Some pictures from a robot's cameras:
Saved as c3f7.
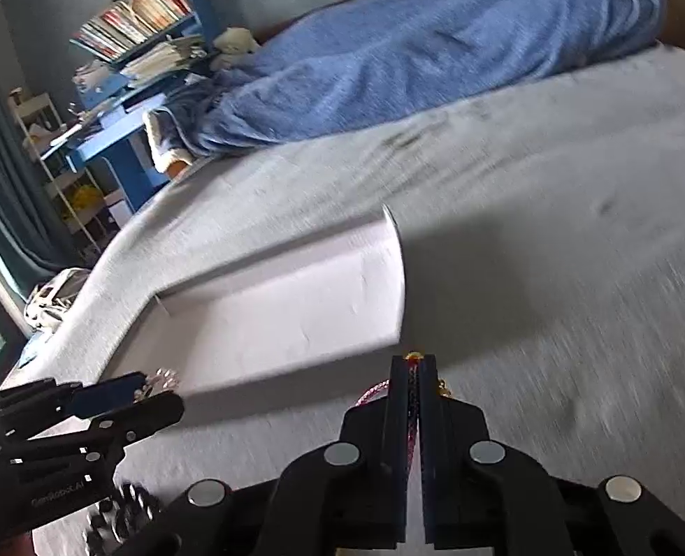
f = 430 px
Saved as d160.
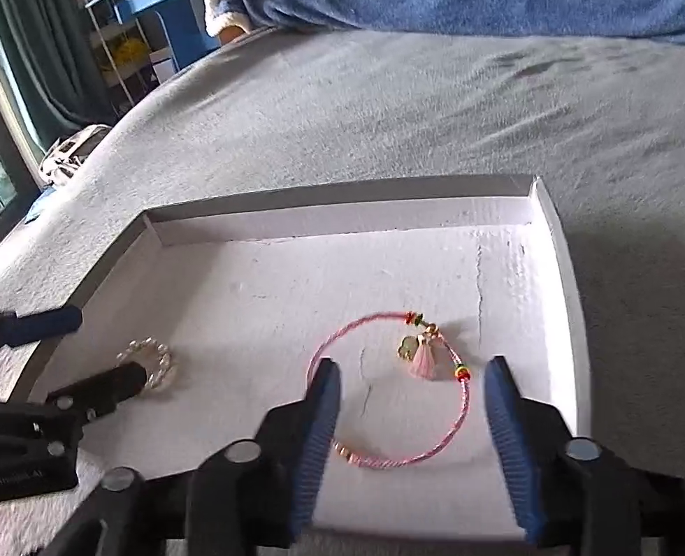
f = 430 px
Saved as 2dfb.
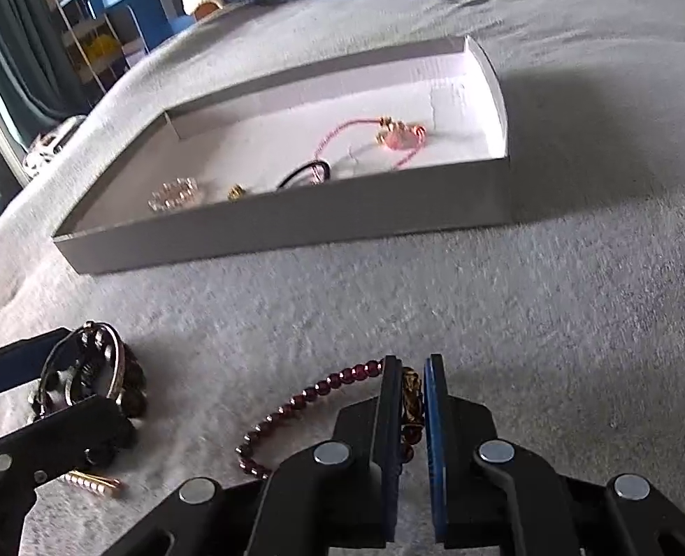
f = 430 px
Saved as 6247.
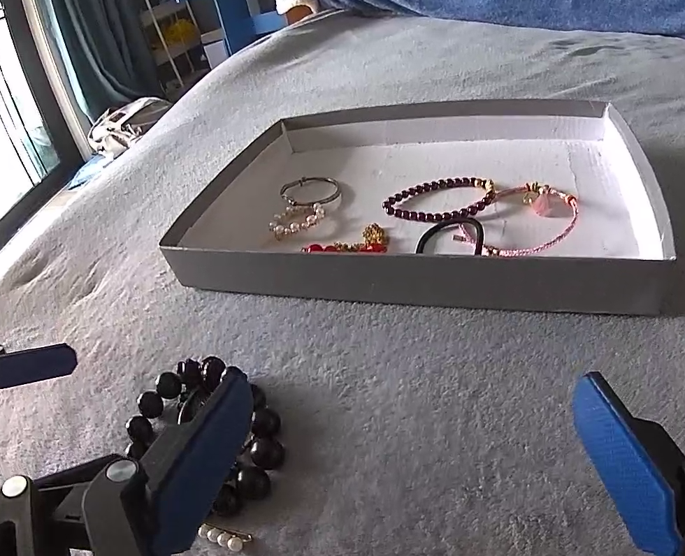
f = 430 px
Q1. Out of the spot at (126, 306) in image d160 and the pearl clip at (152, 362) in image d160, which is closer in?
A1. the pearl clip at (152, 362) in image d160

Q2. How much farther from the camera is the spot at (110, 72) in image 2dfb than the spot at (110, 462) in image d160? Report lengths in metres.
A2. 1.62 m

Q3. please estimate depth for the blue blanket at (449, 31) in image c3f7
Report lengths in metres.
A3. ~0.89 m

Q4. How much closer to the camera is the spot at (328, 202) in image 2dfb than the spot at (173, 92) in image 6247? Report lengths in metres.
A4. 1.72 m

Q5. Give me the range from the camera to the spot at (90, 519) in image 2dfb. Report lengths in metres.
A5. ~0.14 m

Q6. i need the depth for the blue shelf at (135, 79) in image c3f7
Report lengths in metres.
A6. ~1.25 m

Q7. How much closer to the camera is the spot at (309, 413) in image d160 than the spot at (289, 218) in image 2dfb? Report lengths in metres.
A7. 0.11 m

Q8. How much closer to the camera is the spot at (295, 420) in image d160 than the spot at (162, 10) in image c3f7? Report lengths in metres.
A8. 1.35 m

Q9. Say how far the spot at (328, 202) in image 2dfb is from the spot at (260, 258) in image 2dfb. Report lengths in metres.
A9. ~0.05 m

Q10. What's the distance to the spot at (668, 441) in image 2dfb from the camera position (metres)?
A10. ~0.10 m

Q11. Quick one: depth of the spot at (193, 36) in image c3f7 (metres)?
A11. ~1.36 m

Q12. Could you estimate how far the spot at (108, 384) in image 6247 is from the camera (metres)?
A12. ~0.23 m

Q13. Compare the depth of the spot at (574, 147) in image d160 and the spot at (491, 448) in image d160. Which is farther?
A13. the spot at (574, 147) in image d160

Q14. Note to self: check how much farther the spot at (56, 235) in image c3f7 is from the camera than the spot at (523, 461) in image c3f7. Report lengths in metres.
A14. ~1.81 m

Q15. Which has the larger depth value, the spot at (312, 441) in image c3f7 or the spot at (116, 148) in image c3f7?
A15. the spot at (116, 148) in image c3f7

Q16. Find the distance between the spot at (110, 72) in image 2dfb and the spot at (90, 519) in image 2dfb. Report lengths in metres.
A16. ~2.31 m

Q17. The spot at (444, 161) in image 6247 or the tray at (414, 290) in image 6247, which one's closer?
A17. the tray at (414, 290) in image 6247

